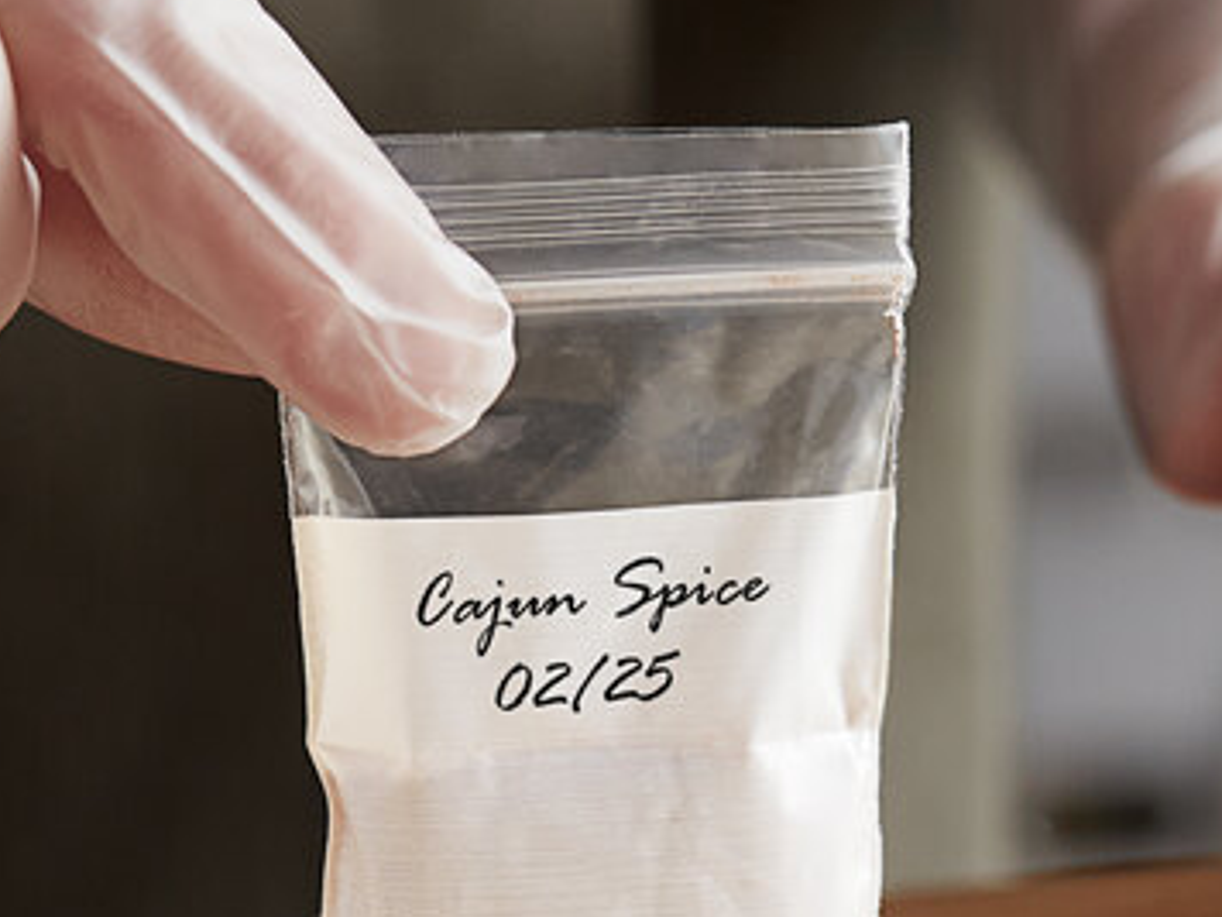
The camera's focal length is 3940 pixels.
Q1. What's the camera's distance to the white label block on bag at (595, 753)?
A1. Approximately 33.1 centimeters

